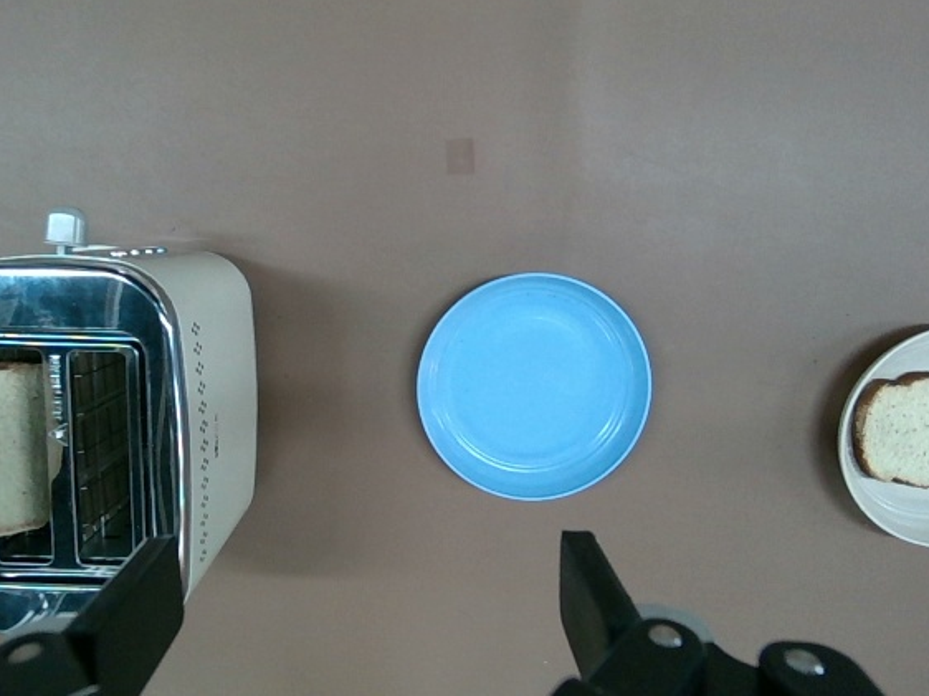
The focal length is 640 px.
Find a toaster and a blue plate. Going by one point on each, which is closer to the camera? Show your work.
Toaster: pixel (139, 336), depth ≈ 38.1 cm
Blue plate: pixel (533, 377), depth ≈ 56.1 cm
Comparison: 38.1 < 56.1
Answer: toaster
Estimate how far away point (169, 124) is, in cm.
54.5
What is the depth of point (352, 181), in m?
0.55
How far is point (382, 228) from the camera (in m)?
0.55
